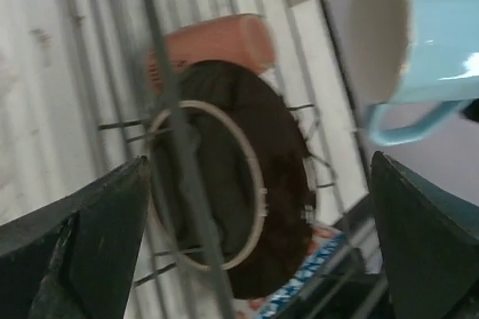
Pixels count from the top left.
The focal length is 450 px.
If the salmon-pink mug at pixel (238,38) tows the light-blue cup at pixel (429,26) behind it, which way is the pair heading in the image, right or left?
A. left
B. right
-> A
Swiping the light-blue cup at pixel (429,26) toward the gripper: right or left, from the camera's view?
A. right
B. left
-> B
